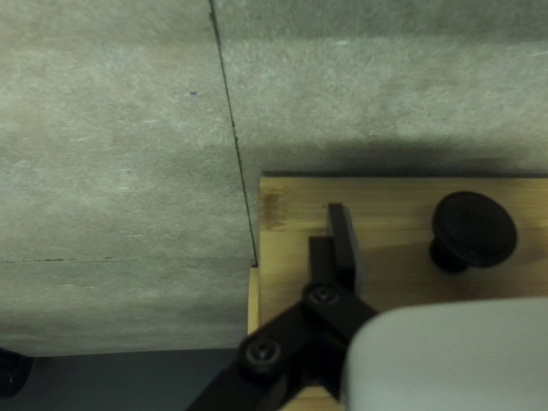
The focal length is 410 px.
| the black knob at <473, 228> depth value | 5.9 inches |
| the spot at pixel <310, 221> depth value | 6.7 inches |
| the spot at pixel <256, 270> depth value | 11.4 inches |
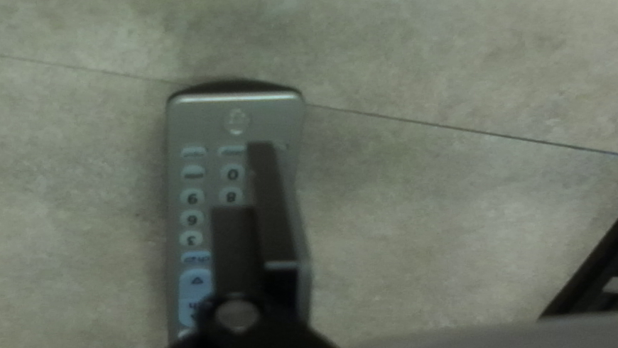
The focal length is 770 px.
| the remote at <195, 192> depth value | 11.2 inches |
| the spot at pixel <391, 116> depth value | 12.3 inches |
| the spot at pixel <544, 237> depth value | 14.9 inches |
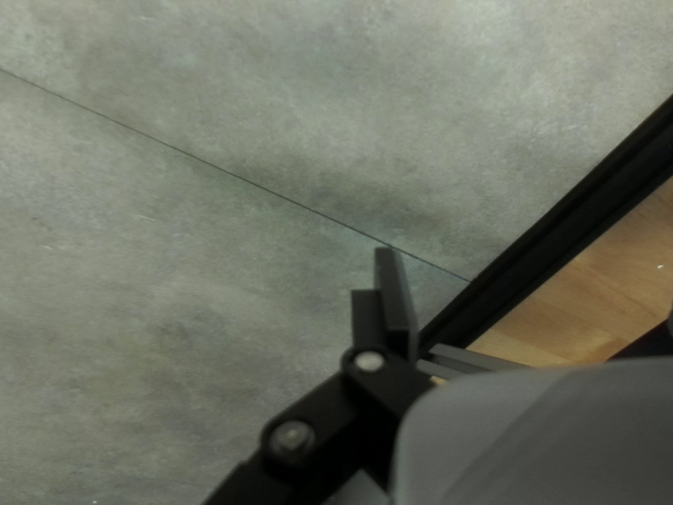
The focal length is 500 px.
| the black rail at <558, 220> depth value | 10.4 inches |
| the spot at pixel <484, 419> depth value | 2.9 inches |
| the spot at pixel <118, 164> depth value | 9.1 inches |
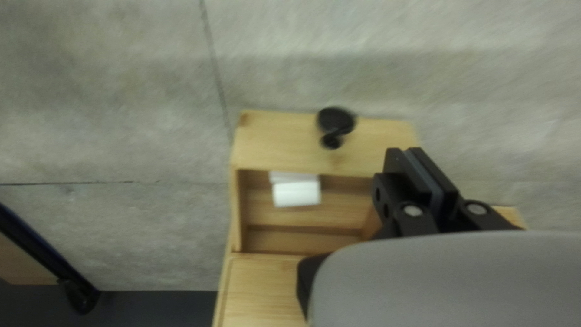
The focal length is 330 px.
| the round black knob at <336, 121> depth value | 9.8 inches |
| the spot at pixel <111, 122> depth value | 12.5 inches |
| the spot at pixel <226, 229> depth value | 18.7 inches |
